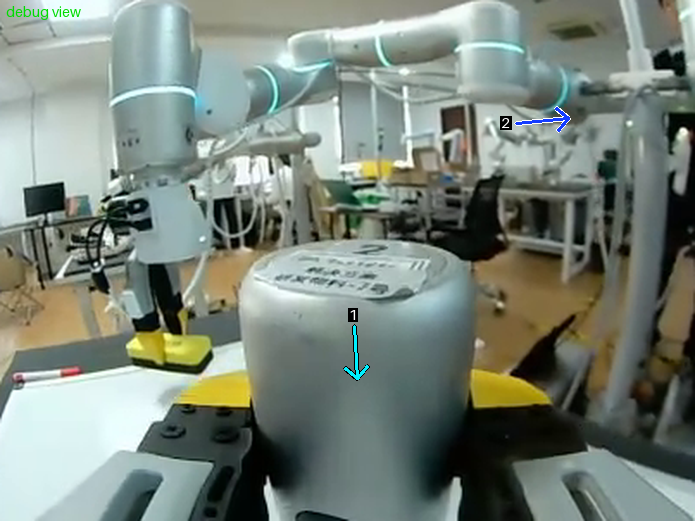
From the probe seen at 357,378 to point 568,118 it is 0.89m.
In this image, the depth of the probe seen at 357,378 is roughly 0.07m.
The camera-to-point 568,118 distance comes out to 0.70m.
